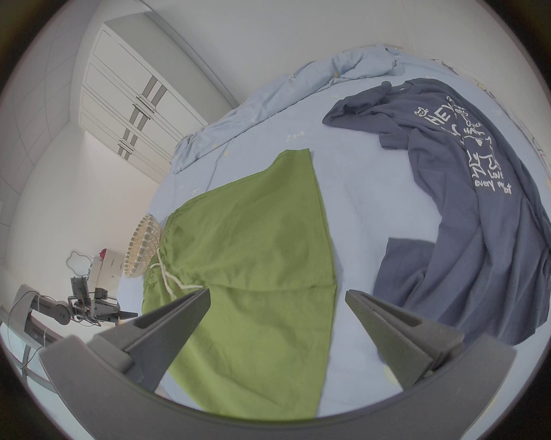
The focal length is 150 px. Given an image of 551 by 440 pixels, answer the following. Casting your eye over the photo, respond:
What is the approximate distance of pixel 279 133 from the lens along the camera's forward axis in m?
0.394

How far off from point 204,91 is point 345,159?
1.511m

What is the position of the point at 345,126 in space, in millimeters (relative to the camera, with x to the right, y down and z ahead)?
(152, -201, 268)

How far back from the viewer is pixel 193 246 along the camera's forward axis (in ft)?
1.004

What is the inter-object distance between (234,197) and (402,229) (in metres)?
0.319

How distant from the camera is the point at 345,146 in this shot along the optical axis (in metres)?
0.248

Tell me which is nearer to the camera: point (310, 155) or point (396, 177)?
point (396, 177)

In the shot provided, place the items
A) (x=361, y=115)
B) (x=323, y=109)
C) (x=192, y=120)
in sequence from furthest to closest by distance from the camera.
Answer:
(x=192, y=120), (x=323, y=109), (x=361, y=115)

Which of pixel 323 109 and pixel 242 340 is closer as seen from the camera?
pixel 242 340

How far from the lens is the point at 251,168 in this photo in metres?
0.370

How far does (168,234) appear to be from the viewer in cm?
38.7

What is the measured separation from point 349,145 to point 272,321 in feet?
1.035

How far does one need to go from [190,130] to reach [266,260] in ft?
4.841

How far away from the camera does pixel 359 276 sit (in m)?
0.149

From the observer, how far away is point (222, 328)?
0.638ft

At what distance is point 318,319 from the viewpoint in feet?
0.473

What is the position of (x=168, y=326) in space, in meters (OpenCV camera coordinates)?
(-0.046, 0.046, 0.047)

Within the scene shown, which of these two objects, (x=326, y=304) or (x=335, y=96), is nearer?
(x=326, y=304)

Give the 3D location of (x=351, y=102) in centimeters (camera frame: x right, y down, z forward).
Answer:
(15.7, -24.2, 23.3)

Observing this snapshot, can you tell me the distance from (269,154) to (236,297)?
32.5 cm

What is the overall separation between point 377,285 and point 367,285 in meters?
0.012

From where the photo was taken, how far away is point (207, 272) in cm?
22.6

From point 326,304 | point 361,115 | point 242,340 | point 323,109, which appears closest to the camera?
point 326,304
